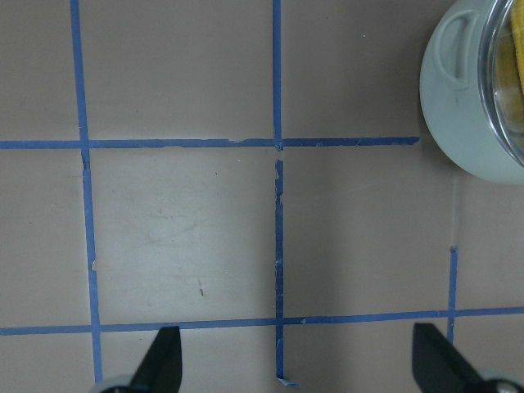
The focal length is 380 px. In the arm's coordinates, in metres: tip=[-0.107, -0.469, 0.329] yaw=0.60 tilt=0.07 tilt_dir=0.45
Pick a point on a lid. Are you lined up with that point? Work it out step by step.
Lid: pixel (503, 69)
Where the gripper would land: (256, 212)
Gap right in the image: about 0.284 m
Gap up in the image: about 0.172 m
Image right, in the arm's axes = (cos(yaw), sin(yaw)) = (cos(0.60), sin(0.60)) = (0.825, 0.565)
Image up, in the arm's axes = (-sin(yaw), cos(yaw)) = (-0.565, 0.825)
Move = gap right * image right + gap up * image up = 0.284 * (0.825, 0.565) + 0.172 * (-0.565, 0.825) = (0.137, 0.302) m
Goal = tip + move = (-0.107, -0.469) + (0.137, 0.302) = (0.030, -0.167) m
Distance to move = sqrt(0.137^2 + 0.302^2) = 0.332 m
Lined up (within 0.02 m)? 0.332 >= 0.02, so no
